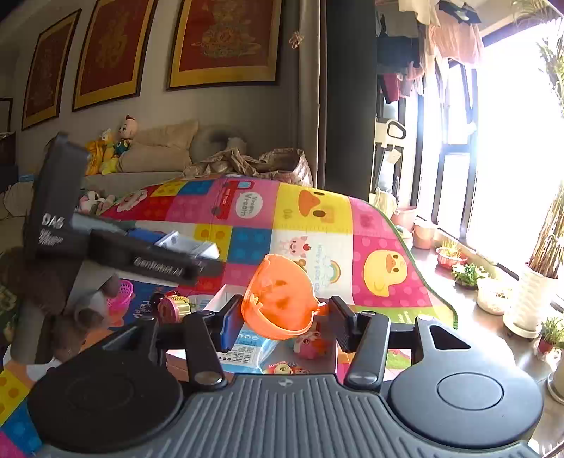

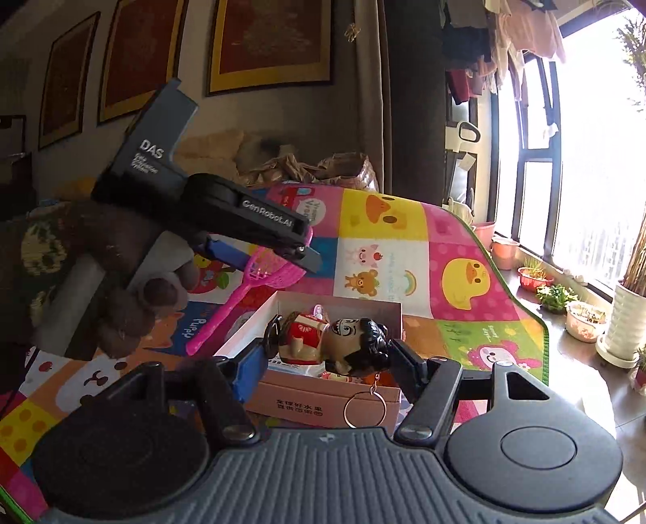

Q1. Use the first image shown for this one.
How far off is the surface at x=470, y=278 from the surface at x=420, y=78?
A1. About 71.5 in.

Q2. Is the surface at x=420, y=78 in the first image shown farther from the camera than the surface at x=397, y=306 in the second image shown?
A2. Yes.

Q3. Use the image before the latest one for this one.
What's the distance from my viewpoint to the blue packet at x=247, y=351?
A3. About 12.6 in.

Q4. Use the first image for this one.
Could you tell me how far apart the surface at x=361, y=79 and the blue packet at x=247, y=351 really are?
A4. About 46.5 in.

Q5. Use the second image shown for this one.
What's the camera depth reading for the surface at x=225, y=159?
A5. About 54.0 in.

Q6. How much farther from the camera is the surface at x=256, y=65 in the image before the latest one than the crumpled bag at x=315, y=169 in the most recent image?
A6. 12.6 in.

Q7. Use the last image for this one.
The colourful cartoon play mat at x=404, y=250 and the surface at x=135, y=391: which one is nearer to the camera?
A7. The surface at x=135, y=391.

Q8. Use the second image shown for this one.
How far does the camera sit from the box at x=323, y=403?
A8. About 11.0 in.

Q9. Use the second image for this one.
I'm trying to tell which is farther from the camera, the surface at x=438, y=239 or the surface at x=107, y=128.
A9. The surface at x=107, y=128.

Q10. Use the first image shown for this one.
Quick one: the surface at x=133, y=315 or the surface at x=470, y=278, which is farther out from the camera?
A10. The surface at x=470, y=278.

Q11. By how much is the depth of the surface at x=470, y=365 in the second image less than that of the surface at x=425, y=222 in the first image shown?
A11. 100.9 in.

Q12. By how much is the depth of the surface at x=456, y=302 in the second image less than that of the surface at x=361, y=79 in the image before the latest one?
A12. 16.0 in.

